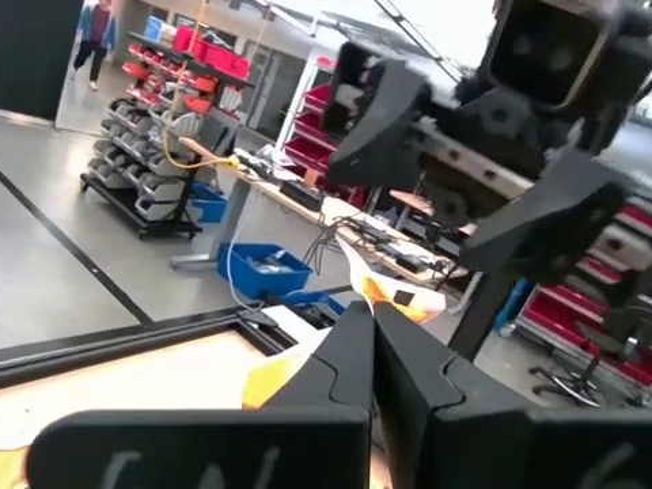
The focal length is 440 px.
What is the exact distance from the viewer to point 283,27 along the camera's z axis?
17.438 feet

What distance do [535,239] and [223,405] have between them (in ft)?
1.787

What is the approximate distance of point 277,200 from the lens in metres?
2.412

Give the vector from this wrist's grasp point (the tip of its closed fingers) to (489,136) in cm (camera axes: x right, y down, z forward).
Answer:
(6.8, -7.3, 10.3)

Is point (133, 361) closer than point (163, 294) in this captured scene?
Yes

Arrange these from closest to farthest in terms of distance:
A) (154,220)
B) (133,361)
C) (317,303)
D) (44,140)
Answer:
(133,361) < (317,303) < (154,220) < (44,140)

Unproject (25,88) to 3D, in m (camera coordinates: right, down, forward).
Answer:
(-2.882, -1.491, 4.225)

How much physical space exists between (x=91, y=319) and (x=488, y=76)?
225.5 centimetres

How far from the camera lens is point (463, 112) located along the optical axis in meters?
0.217

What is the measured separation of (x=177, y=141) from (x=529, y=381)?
3.139 meters

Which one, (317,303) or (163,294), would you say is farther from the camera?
(317,303)

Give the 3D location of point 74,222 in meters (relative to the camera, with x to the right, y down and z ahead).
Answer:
(-1.678, -0.149, 2.937)

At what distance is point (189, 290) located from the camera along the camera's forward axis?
2729mm

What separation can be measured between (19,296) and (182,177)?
1385mm

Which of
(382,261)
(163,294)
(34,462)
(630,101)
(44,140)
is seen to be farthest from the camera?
(44,140)

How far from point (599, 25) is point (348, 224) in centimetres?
214.0

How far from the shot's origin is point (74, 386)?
544 millimetres

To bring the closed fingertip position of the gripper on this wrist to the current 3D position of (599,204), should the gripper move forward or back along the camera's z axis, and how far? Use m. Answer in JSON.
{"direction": "forward", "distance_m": 0.067}

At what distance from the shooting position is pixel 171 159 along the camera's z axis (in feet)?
9.425

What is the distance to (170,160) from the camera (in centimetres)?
287.2

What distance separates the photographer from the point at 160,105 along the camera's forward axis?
9.713 feet

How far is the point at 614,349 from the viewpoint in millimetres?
3310

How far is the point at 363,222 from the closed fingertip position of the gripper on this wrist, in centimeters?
236.4

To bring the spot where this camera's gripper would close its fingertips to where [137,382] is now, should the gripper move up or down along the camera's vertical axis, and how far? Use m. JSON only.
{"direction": "down", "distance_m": 0.167}

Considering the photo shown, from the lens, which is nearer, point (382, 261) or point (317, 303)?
point (382, 261)

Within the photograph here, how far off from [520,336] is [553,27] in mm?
4526

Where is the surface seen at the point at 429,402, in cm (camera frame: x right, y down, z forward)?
(1.4, 2.2, 6.1)
